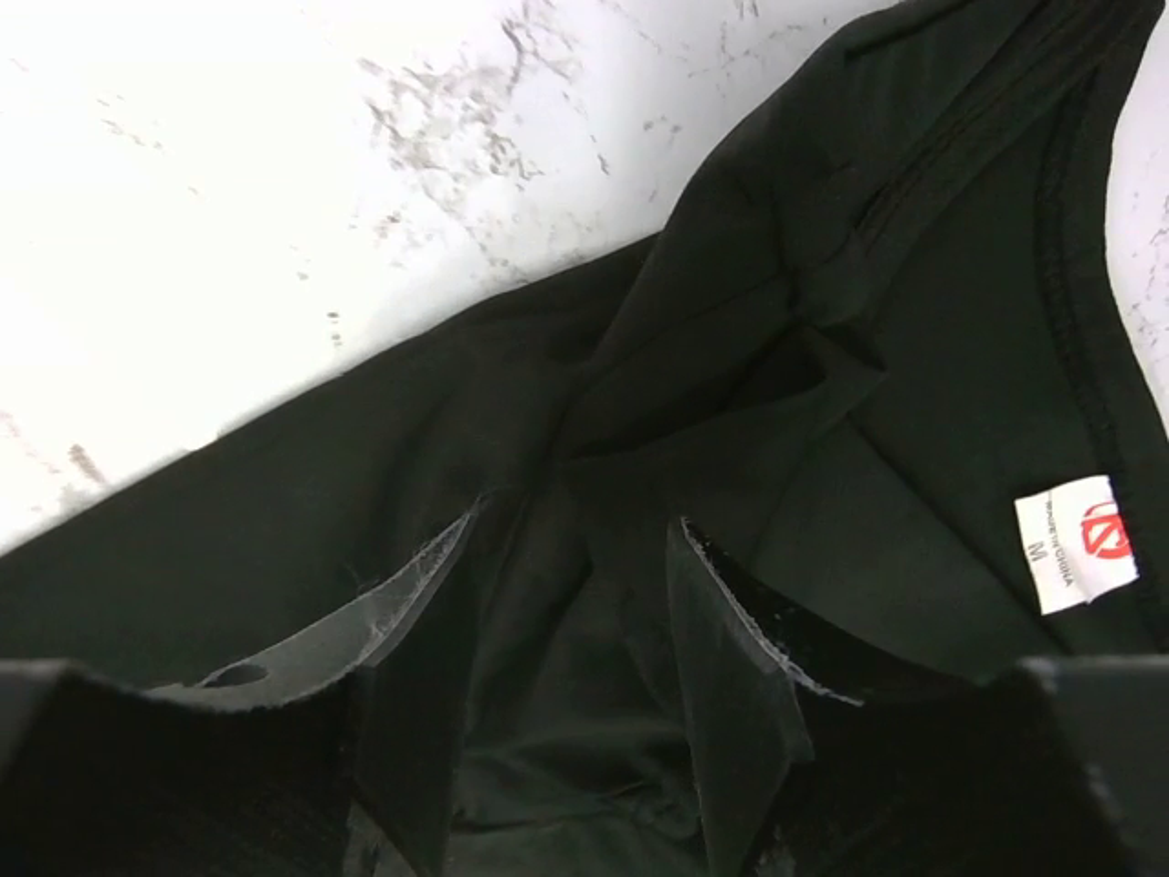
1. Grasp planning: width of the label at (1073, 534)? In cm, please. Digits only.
2.3
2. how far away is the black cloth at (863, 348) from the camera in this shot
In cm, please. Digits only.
16.1
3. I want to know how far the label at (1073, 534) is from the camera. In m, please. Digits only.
0.173
